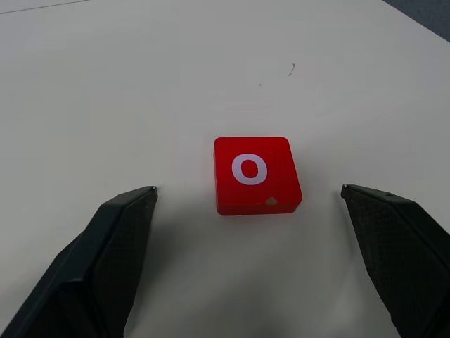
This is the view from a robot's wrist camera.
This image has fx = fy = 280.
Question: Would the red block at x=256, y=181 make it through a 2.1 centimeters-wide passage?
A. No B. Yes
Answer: A

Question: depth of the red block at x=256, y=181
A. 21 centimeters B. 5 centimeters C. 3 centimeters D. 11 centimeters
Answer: D

